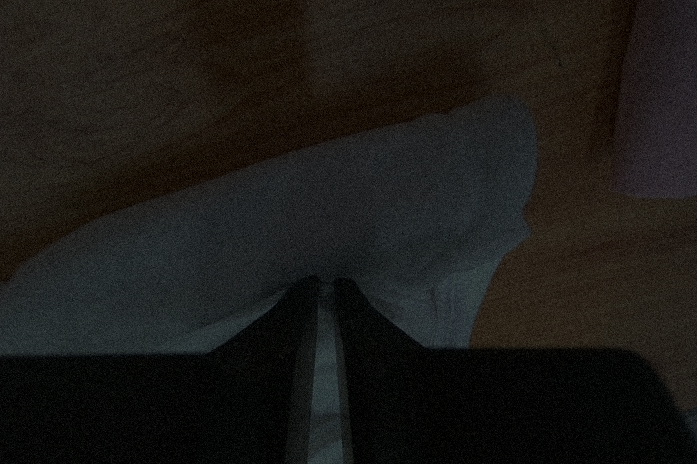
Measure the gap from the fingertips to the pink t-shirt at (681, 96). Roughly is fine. 0.11 m
